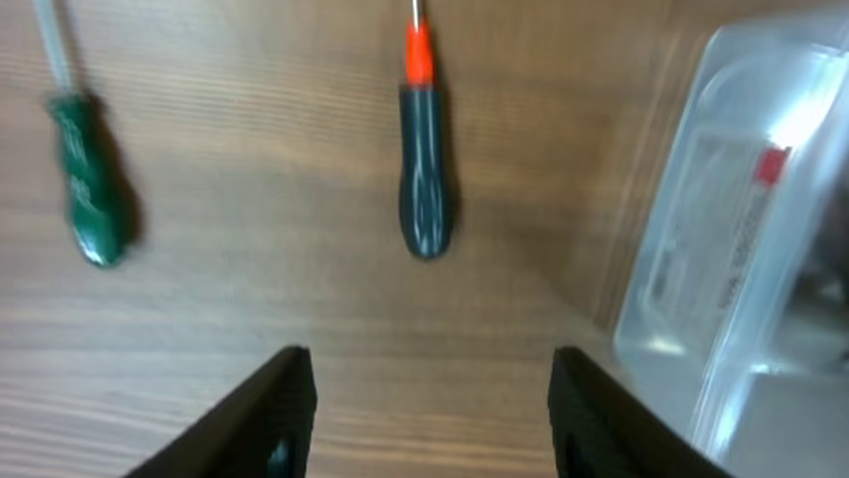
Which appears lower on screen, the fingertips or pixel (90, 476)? pixel (90, 476)
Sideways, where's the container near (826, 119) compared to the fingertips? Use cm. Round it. 18 right
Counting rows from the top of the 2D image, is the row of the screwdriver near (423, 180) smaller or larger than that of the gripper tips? smaller
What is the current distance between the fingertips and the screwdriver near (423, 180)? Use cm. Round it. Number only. 14
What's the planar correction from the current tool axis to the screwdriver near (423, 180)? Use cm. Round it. 1 left / 3 down
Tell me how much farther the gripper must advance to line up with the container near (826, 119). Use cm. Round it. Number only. 16
